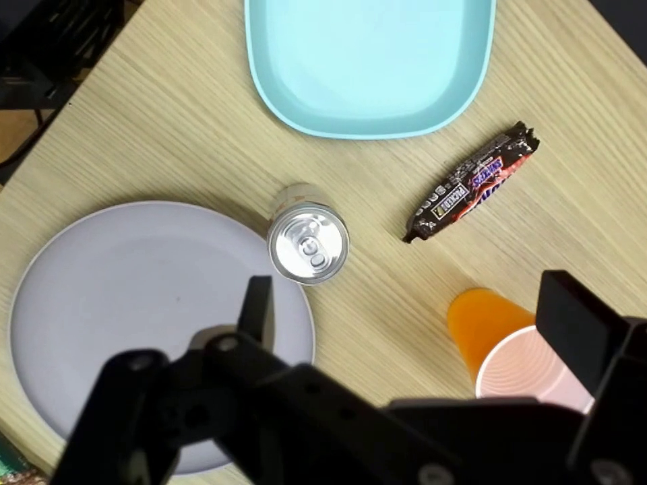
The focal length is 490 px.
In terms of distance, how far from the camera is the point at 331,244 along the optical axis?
33.0 cm

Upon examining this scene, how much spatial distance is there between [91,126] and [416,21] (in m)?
0.28

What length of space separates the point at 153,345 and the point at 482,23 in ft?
1.27

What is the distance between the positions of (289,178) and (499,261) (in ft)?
0.68

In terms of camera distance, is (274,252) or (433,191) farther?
(433,191)

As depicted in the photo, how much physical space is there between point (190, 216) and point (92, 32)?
0.653 ft

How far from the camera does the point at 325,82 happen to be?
400 millimetres

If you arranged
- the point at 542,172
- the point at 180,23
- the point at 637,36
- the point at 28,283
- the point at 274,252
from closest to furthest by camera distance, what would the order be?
the point at 274,252 → the point at 180,23 → the point at 28,283 → the point at 542,172 → the point at 637,36

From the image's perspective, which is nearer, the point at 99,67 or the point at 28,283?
the point at 99,67

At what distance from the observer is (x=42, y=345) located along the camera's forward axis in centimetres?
43.1

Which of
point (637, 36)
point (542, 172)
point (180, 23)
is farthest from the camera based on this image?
point (637, 36)

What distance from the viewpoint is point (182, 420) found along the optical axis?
0.339 ft

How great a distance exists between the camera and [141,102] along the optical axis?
0.39m

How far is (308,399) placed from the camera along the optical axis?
8.6 cm

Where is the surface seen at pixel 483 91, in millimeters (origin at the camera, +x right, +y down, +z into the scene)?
(135, -127, 416)

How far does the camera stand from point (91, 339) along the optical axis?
438 millimetres

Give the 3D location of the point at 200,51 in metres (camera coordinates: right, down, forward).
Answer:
(-0.098, -0.152, 0.387)

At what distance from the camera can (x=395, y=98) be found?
16.07 inches

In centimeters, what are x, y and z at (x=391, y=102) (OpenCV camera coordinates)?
(5.6, -11.7, 40.9)

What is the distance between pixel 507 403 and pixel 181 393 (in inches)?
2.58

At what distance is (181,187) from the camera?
41.4 centimetres

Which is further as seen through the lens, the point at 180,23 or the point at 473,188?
the point at 473,188

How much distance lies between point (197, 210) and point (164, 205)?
27mm
